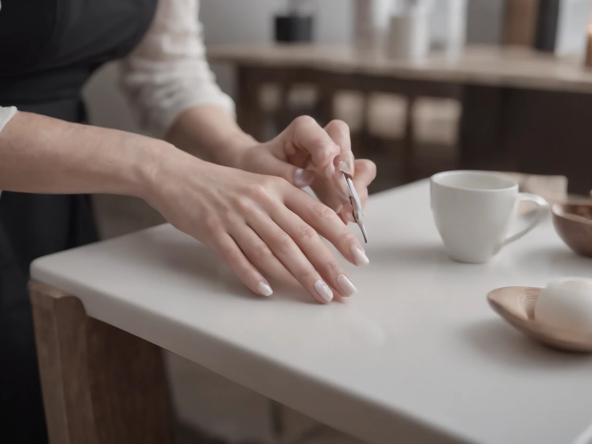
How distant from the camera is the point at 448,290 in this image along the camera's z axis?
56 cm

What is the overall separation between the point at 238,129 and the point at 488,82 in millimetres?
950

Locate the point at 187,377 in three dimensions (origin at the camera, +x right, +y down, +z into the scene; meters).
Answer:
(-0.29, 0.41, 1.66)

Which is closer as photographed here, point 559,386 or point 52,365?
point 559,386

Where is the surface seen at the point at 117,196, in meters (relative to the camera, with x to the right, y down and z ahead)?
(-0.81, -0.12, 2.85)

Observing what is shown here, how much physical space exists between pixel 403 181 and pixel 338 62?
45cm

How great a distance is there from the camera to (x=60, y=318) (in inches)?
23.3

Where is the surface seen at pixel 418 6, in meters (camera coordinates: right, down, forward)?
(0.41, -0.73, 2.10)

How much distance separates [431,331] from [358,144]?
1740mm

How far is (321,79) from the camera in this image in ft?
6.81

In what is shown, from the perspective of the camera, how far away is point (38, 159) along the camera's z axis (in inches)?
24.6

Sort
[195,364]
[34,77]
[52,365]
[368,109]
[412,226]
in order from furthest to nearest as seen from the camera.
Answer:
1. [368,109]
2. [195,364]
3. [34,77]
4. [412,226]
5. [52,365]

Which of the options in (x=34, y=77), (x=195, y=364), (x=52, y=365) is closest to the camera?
(x=52, y=365)

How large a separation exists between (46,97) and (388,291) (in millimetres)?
620

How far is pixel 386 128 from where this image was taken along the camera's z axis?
207 cm

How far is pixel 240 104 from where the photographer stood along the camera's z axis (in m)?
2.28

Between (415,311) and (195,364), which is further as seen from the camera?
(195,364)

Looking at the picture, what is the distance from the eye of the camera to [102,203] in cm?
292

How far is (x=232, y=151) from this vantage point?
0.81m

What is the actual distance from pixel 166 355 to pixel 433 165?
101 cm

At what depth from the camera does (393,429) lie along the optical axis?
385mm

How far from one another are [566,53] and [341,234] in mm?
1724

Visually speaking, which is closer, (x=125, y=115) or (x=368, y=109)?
(x=368, y=109)
